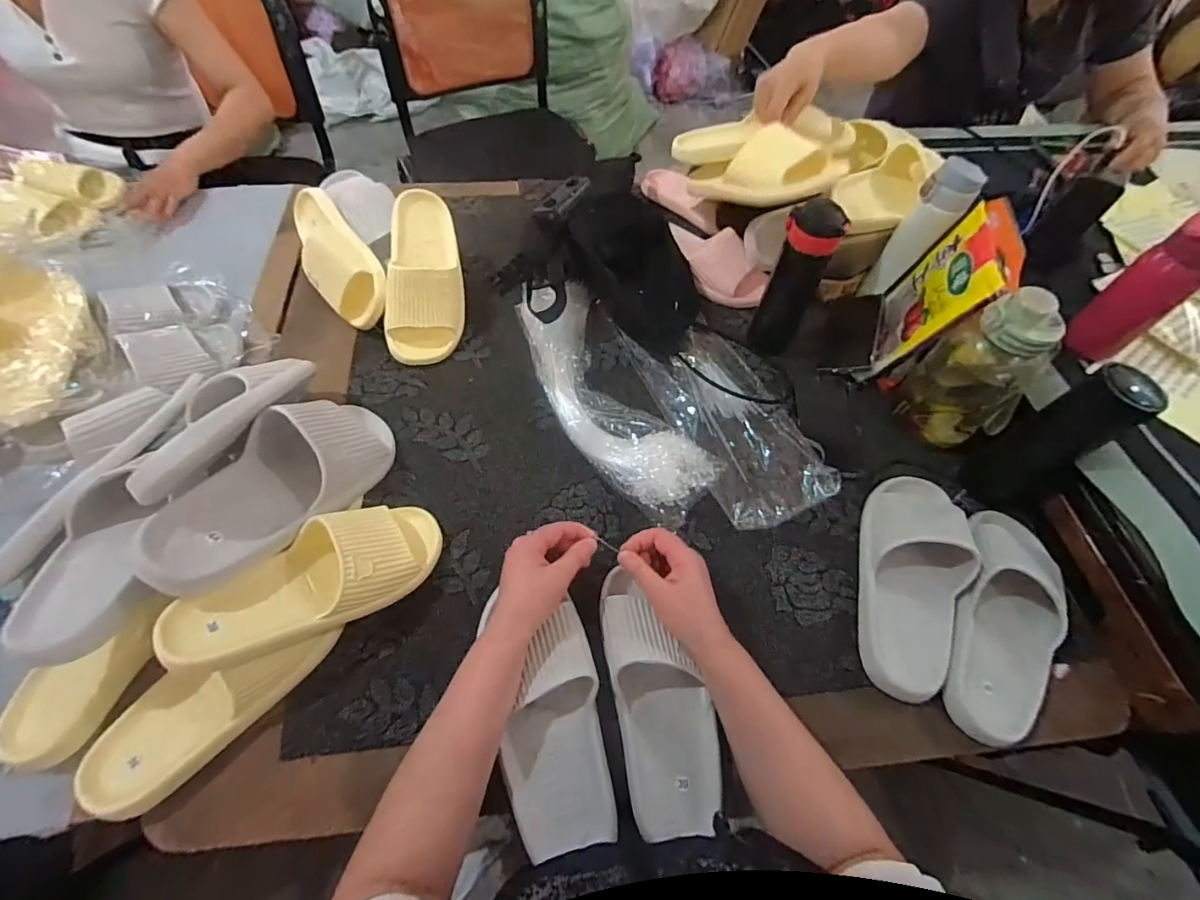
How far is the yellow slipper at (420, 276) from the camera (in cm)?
73.0
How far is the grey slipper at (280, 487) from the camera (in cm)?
53.6
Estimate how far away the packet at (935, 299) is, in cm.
69.8
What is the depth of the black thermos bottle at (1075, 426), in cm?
61.8
